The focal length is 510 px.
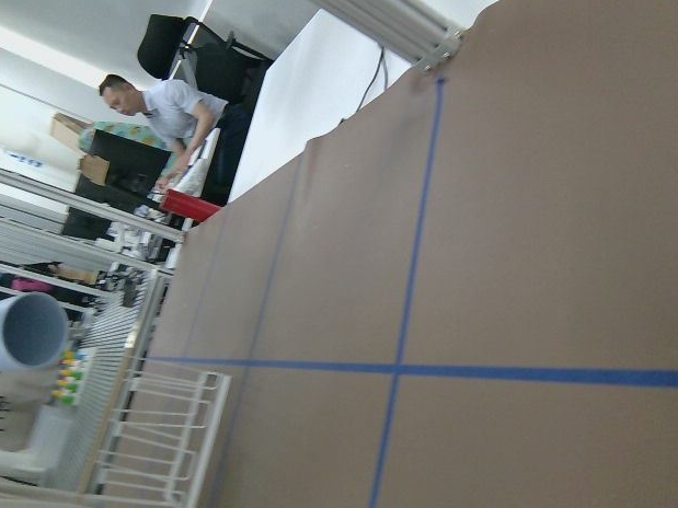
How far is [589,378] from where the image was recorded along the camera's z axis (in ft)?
1.131

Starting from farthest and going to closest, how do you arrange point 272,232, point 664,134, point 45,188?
point 45,188, point 272,232, point 664,134

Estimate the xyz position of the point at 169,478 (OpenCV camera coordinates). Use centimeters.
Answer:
(-32.5, 43.2, 96.9)

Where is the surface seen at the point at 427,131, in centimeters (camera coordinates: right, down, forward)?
(10.8, -14.8, 61.2)

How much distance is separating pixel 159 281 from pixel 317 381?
167.0cm

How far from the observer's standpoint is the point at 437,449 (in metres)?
0.440

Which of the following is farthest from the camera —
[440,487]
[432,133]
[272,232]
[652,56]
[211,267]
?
[211,267]

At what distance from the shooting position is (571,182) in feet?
1.339

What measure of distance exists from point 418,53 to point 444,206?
0.211 metres

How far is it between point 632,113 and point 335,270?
0.413m

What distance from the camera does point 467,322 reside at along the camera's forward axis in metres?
0.458

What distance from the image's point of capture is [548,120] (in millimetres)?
451

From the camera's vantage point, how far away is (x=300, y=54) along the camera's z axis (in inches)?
62.00

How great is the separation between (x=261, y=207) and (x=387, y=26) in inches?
21.77

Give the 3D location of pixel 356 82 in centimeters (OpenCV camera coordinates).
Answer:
(3.9, -38.3, 112.8)

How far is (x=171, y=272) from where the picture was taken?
86.07 inches

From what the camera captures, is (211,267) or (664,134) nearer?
(664,134)

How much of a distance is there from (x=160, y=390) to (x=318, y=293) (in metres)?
0.737

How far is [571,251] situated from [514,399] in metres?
0.122

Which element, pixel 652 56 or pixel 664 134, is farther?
pixel 652 56

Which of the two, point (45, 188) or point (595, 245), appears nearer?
point (595, 245)

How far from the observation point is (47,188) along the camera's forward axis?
1.445m

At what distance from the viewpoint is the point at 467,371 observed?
0.440m
